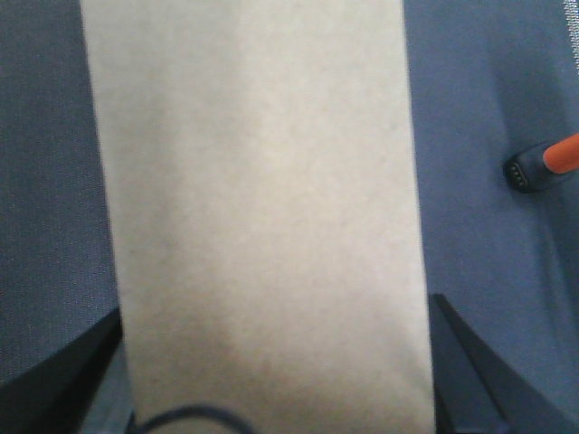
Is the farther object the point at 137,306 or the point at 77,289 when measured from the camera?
the point at 77,289

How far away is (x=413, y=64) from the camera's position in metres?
0.43

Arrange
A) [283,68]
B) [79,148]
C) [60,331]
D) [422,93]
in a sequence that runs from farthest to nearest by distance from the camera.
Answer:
[422,93] > [79,148] > [60,331] > [283,68]

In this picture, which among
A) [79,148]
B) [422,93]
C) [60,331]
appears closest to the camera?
[60,331]

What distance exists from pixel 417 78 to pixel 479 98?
81mm

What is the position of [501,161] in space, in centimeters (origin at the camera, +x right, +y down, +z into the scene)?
(23.5, -3.8, 48.0)

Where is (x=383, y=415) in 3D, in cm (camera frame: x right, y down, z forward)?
(1.7, 3.7, 7.6)

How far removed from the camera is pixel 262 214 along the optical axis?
0.08m

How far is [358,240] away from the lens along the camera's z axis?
77 millimetres

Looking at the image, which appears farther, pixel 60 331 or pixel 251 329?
pixel 60 331

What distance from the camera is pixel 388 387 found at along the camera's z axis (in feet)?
0.25

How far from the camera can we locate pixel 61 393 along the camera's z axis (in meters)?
0.07

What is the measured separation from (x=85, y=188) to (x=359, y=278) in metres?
0.28

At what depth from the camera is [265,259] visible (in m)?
0.08

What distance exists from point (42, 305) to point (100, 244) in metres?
0.05

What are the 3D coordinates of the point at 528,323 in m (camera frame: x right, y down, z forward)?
(0.249, 0.126, 0.453)

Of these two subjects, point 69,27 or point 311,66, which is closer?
point 311,66

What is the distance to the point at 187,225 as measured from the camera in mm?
76

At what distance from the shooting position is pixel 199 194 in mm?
76

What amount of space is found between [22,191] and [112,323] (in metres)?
0.26

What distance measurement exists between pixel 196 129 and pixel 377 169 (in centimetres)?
3.2

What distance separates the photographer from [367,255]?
0.254 ft

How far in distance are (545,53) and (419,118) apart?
0.23 m
